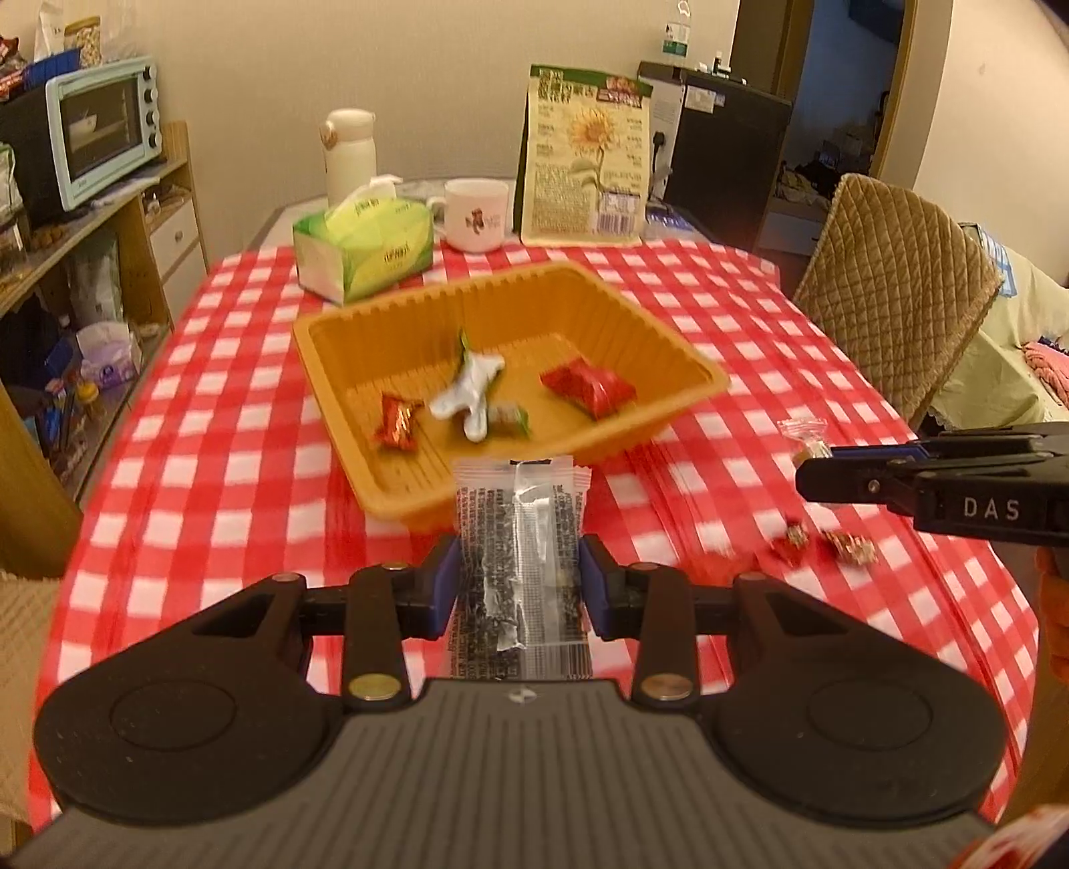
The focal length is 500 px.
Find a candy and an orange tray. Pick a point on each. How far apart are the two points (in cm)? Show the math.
Candy: at (599, 390), depth: about 38.2 cm
Orange tray: at (543, 315), depth: about 47.3 cm
Offset in the image plane: about 8.8 cm
Depth offset = 47.3 - 38.2 = 9.1 cm
Straight-line distance = sqrt(offset in the image plane^2 + depth offset^2) = sqrt(8.8^2 + 9.1^2) = 12.7 cm
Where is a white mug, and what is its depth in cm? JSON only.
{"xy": [473, 209], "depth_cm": 57.6}
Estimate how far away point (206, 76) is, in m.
0.86
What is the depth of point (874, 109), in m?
3.08
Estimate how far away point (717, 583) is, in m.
0.27
